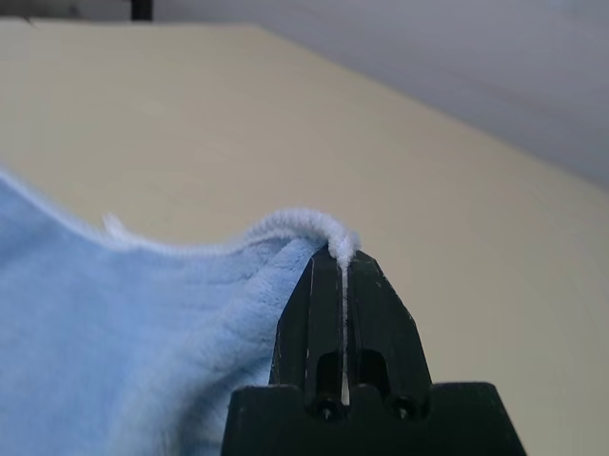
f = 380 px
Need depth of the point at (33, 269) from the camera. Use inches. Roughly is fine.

The depth of the point at (33, 269) is 9 inches.

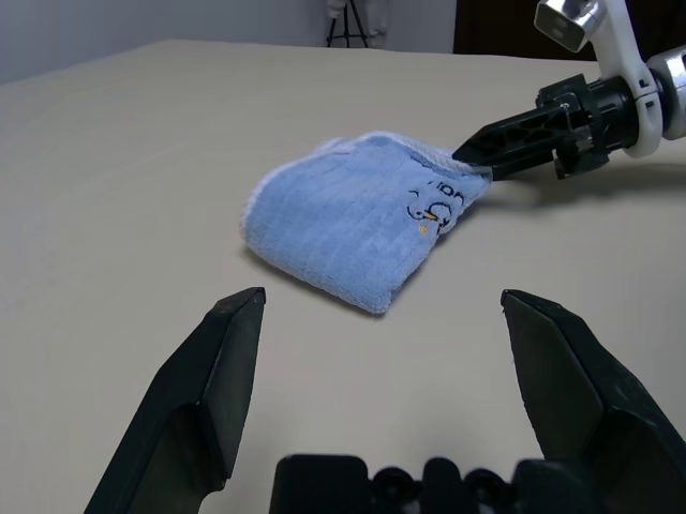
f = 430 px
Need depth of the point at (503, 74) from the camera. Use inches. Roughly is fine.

The depth of the point at (503, 74) is 24 inches.

